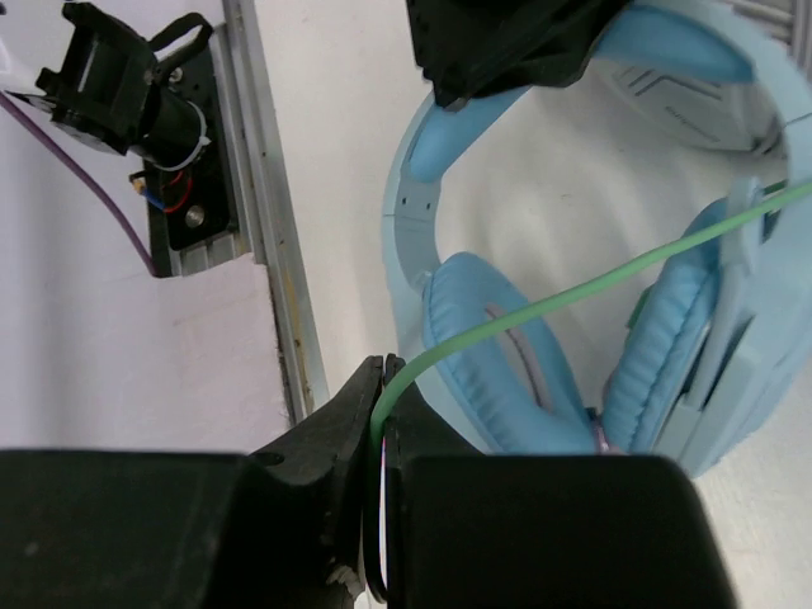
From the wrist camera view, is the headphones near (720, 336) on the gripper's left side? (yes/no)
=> No.
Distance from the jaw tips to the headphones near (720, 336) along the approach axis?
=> 1.6 cm.
